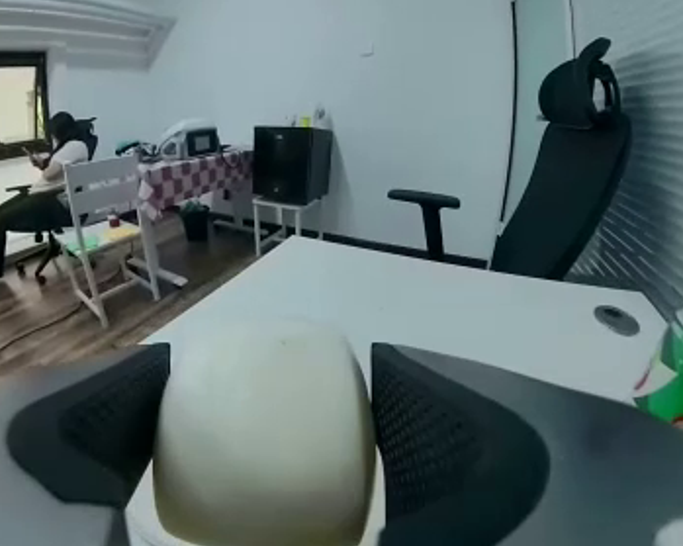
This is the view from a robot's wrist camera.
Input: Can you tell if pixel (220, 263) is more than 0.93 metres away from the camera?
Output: yes
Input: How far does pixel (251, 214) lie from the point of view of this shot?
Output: 2.45 metres
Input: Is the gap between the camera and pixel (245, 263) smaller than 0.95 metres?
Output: no
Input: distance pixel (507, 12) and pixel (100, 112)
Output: 3.43 metres
